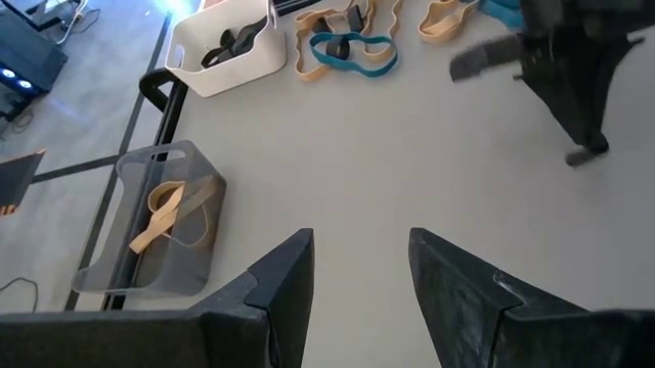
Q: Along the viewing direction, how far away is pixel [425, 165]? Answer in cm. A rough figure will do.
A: I'd say 40 centimeters.
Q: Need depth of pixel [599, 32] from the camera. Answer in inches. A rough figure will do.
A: Close to 10 inches.
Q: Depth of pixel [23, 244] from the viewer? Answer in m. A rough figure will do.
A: 1.97 meters or so.
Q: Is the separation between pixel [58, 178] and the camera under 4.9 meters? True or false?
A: true
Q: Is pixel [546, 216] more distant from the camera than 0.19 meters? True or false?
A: true
